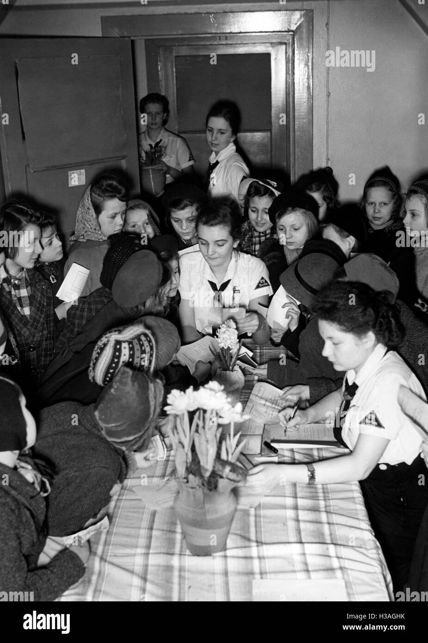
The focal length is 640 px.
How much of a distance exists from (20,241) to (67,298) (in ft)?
1.26

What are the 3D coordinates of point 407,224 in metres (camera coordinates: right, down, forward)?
(1.11, -0.56, 3.69)

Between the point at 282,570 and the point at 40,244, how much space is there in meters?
2.24

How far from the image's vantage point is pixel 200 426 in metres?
1.76

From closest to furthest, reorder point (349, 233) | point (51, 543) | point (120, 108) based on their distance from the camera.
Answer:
point (51, 543) < point (349, 233) < point (120, 108)

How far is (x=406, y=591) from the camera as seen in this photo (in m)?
2.23

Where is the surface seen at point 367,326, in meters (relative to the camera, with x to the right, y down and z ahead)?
(0.49, 0.02, 2.06)

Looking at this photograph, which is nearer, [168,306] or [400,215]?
[168,306]

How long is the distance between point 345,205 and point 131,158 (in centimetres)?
179

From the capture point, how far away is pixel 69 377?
8.26 feet

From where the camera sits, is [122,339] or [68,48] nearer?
[122,339]

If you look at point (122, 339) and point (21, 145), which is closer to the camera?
point (122, 339)

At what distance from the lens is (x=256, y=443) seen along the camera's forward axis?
7.39ft

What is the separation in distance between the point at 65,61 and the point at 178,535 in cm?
391

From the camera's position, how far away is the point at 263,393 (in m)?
2.58

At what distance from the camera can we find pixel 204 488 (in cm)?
169

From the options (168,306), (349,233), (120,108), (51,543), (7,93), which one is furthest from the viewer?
(120,108)

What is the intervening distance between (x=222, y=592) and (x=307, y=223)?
2.34m

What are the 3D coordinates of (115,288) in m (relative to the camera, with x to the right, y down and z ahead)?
(-0.38, -0.13, 2.47)

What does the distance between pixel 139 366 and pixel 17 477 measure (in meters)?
0.60

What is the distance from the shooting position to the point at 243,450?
221 cm

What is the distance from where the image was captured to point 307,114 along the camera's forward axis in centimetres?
541

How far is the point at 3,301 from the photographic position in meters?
3.22
